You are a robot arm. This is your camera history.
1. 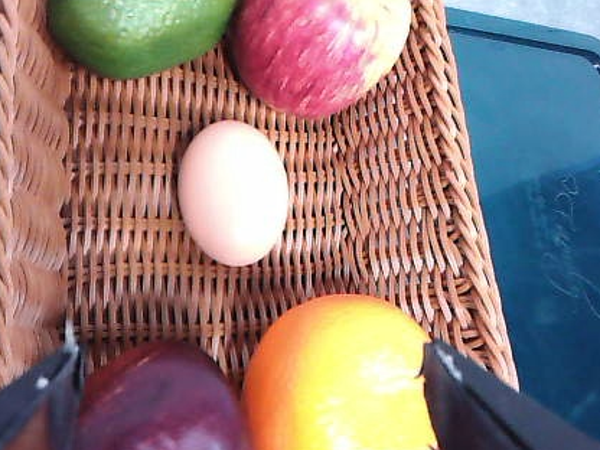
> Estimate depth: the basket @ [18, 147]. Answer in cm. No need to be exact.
20 centimeters.
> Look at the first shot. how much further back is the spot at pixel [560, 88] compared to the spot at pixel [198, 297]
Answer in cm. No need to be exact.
16 centimeters.
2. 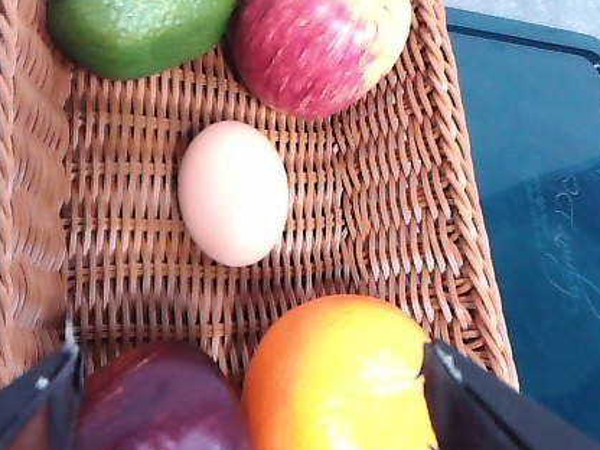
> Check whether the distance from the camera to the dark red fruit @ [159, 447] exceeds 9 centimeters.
Yes.
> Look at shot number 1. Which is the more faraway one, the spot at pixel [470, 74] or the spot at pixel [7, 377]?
The spot at pixel [470, 74].
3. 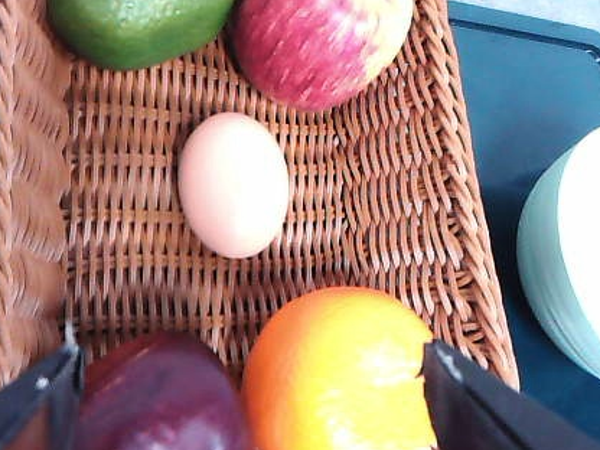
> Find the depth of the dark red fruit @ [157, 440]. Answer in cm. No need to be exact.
19 centimeters.
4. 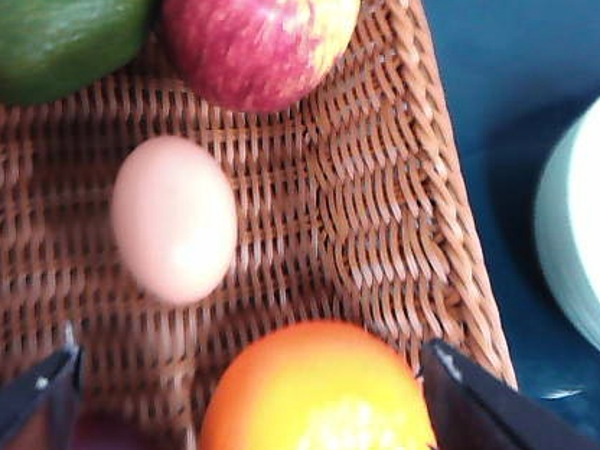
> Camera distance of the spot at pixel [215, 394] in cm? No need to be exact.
22 centimeters.
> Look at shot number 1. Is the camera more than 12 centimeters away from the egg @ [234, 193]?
Yes.
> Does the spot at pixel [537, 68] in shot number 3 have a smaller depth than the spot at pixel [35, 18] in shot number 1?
No.
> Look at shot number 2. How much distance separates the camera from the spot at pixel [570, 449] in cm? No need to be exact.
9 centimeters.
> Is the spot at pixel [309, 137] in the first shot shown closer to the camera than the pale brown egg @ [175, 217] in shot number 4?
No.
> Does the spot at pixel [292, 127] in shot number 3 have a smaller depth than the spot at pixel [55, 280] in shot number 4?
No.
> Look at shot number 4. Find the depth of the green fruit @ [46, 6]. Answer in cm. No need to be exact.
20 centimeters.
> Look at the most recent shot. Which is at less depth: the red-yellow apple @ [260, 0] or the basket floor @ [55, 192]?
The red-yellow apple.
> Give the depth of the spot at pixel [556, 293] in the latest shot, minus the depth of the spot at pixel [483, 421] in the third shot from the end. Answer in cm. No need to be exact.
19 centimeters.
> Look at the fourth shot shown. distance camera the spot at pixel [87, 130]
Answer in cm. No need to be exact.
25 centimeters.
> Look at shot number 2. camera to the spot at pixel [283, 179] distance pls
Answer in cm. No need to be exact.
27 centimeters.
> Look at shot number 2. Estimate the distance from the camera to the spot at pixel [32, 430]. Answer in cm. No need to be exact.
10 centimeters.
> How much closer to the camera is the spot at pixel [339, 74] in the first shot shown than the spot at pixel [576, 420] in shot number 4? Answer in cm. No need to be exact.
4 centimeters.
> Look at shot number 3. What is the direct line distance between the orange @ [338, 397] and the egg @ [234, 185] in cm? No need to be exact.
9 centimeters.
